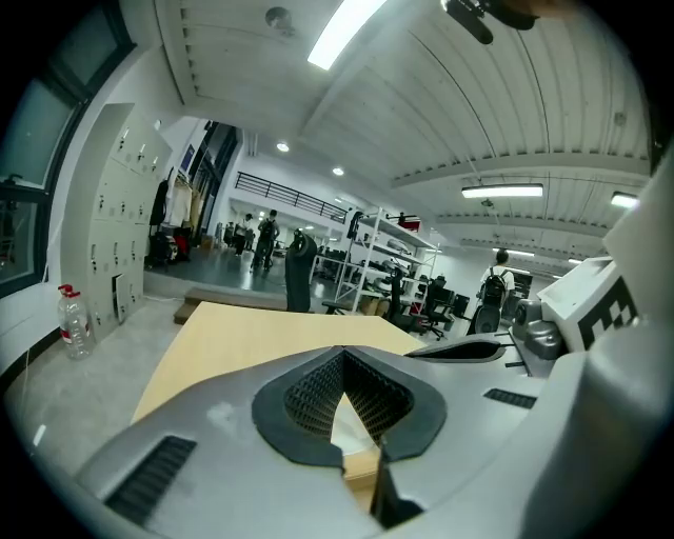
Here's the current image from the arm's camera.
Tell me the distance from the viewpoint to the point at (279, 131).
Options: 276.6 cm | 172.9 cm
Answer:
172.9 cm
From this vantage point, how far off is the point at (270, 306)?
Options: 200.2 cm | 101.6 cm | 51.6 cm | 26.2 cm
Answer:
200.2 cm
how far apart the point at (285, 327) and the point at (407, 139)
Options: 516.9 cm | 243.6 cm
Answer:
243.6 cm
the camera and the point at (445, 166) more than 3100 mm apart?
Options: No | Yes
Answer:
No
